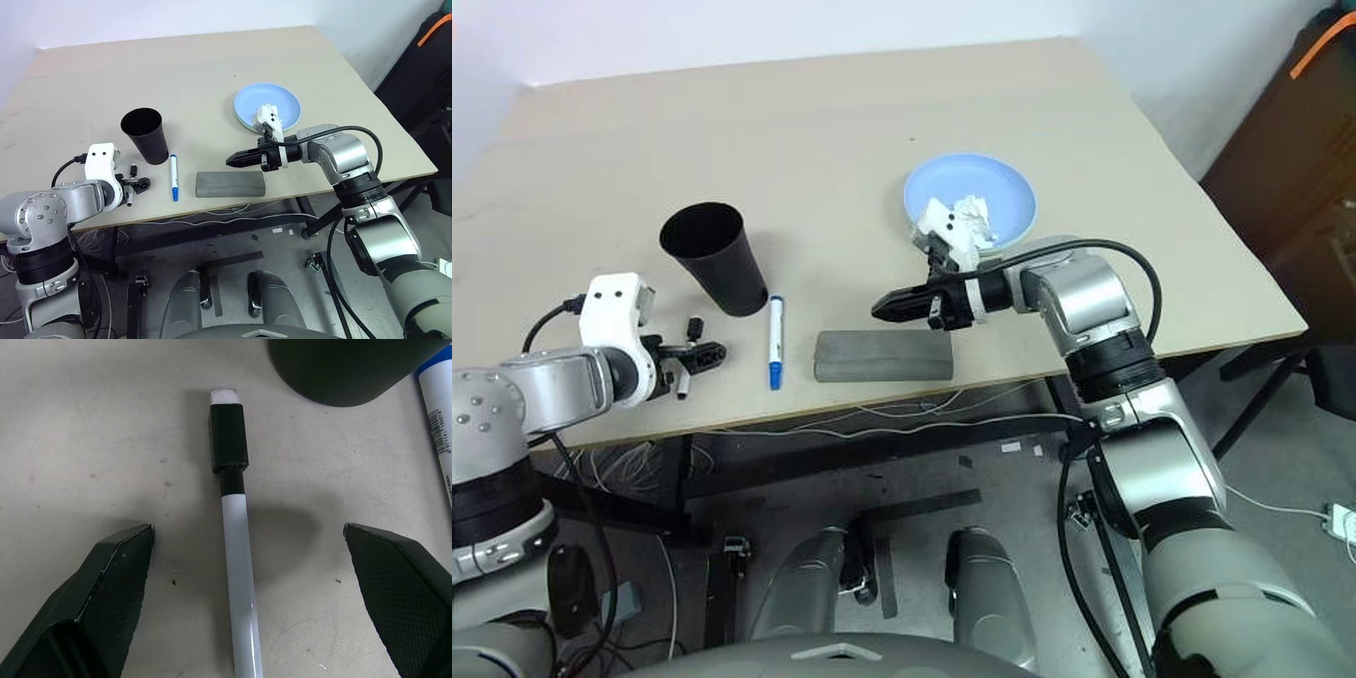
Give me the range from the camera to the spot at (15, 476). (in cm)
10.0 centimetres
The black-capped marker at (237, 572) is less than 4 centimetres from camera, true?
no
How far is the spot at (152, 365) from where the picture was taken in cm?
11.5 centimetres
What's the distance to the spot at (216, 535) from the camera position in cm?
10.2 centimetres
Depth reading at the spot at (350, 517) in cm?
11.2 centimetres
